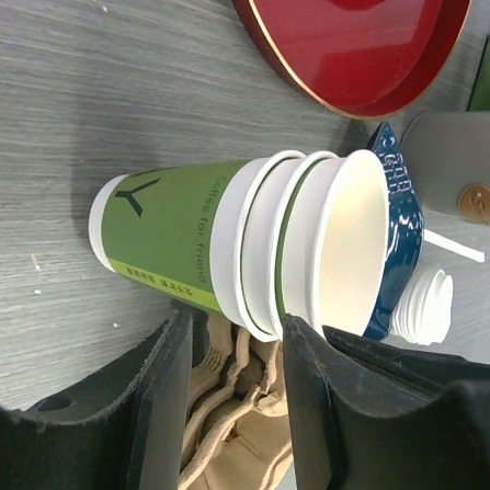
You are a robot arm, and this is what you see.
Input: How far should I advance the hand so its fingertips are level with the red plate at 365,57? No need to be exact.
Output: 11 in.
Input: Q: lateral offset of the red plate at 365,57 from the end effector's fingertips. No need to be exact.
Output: Right 4 in.
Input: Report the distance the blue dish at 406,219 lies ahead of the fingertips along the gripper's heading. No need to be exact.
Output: 9 in.
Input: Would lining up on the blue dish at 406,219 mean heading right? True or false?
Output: True.
